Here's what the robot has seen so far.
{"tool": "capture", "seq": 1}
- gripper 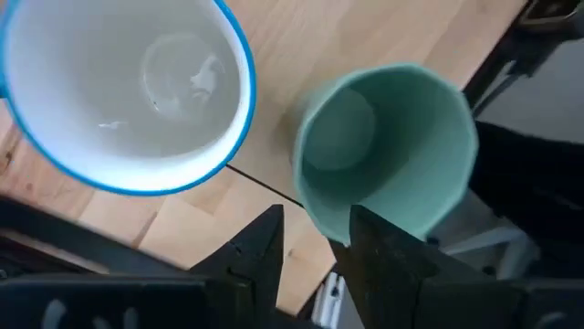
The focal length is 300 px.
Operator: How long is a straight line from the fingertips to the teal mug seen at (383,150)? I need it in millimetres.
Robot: 123 millimeters
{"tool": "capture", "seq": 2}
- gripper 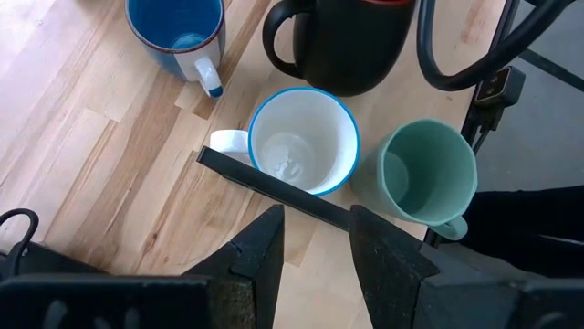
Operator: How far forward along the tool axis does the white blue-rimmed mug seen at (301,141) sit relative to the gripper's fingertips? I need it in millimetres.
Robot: 217 millimeters
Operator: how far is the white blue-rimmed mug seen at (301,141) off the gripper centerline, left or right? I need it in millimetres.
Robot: 3 millimeters to the left
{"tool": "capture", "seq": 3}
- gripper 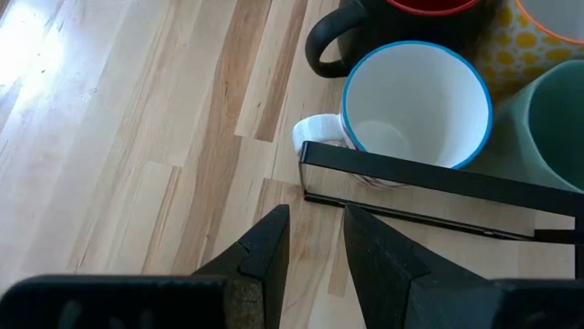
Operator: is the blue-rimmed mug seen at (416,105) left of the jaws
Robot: no
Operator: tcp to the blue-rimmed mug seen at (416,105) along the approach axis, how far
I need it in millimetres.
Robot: 125 millimeters
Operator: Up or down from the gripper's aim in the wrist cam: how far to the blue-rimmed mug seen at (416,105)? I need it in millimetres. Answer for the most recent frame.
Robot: 23 millimeters up
